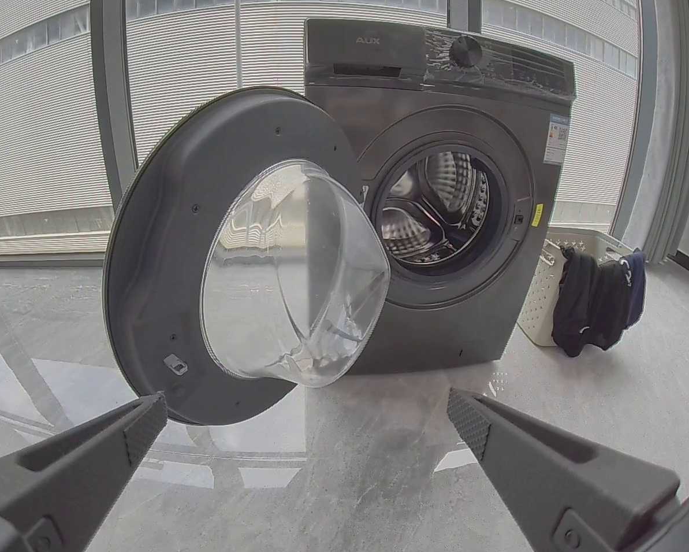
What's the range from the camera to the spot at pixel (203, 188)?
23.3 cm
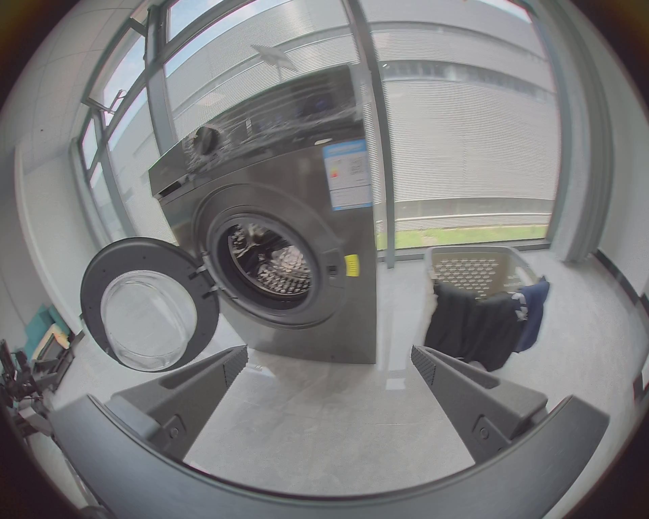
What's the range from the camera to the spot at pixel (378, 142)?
72.9 cm
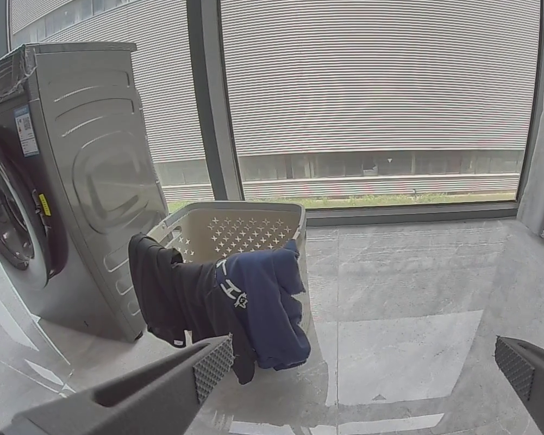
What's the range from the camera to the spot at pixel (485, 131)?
100.7 cm
